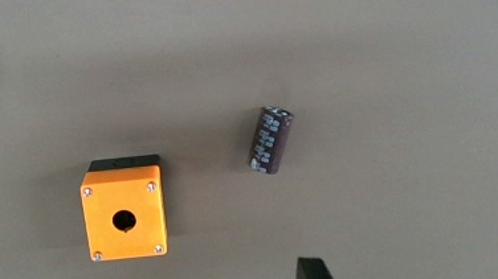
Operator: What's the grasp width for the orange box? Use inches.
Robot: 2.8 inches
